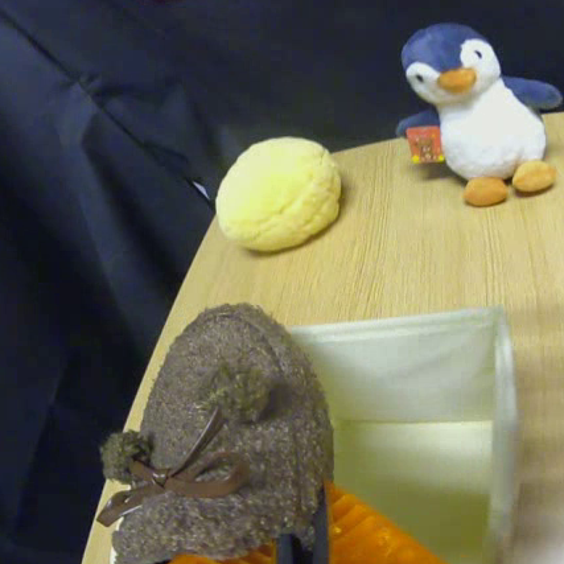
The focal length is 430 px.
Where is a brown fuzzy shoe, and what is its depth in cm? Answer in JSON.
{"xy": [223, 460], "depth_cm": 12.2}
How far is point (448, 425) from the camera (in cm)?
27.8
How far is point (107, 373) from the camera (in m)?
0.859
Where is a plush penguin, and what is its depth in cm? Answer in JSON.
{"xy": [488, 106], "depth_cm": 35.7}
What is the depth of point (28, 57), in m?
0.595
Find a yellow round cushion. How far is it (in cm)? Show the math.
Location: (276, 196)
Edges: (217, 194), (340, 194)
Span in the image = 340 - 217 = 123 px
Real span ≈ 14.3 cm
Distance from the camera = focal length * real span / span in the image = 430 * 14.3 / 123 = 50.0 cm
